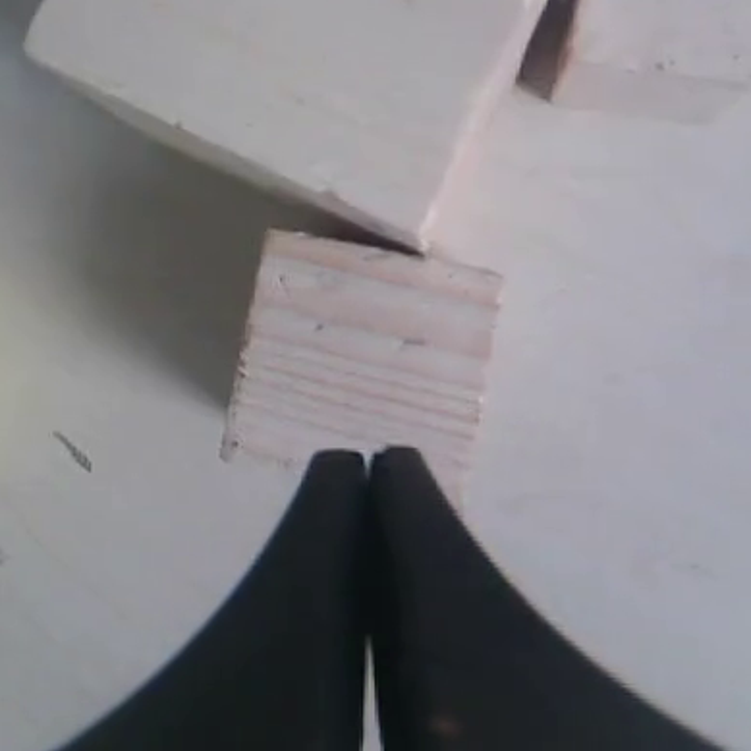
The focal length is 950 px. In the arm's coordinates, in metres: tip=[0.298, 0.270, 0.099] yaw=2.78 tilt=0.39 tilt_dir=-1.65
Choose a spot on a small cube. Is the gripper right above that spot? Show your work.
Small cube: pixel (369, 340)
Where the gripper would land: (397, 431)
Offset right in the picture: about -0.006 m
Offset up in the picture: about 0.018 m
Picture right, in the arm's axes = (cos(yaw), sin(yaw)) = (cos(2.78), sin(2.78)) = (-0.935, 0.354)
Picture up, in the arm's axes = (-sin(yaw), cos(yaw)) = (-0.354, -0.935)
Move = offset right * picture right + offset up * picture up = -0.006 * (-0.935, 0.354) + 0.018 * (-0.354, -0.935) = (-0.001, -0.019) m
Target = tip + move = (0.298, 0.270) + (-0.001, -0.019) = (0.297, 0.251) m
Length of the move = sqrt((-0.001)^2 + (-0.019)^2) = 0.019 m
Lined up (within 0.02 m)? 0.019 < 0.02, so yes
